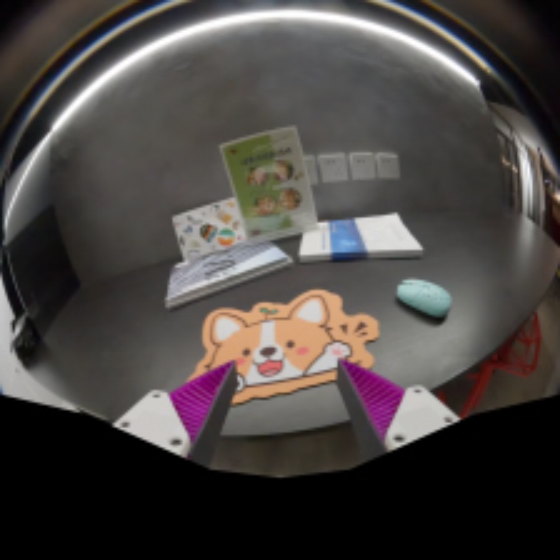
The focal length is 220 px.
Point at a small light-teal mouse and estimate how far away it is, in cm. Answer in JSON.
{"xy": [423, 298], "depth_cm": 28.7}
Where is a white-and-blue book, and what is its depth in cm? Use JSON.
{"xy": [366, 238], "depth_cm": 51.1}
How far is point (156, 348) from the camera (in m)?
0.332
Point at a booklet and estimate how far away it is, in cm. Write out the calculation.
Position in the image: (221, 266)
Opposite edges: (167, 289), (278, 248)
Apparent size = sqrt((278 - 167)^2 + (289 - 248)^2) = 118 px
Real size: about 30.2 cm
Depth = focal length * real size / apparent size = 220 * 30.2 / 118 = 56.3 cm
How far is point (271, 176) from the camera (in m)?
0.547
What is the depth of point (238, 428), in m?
0.201
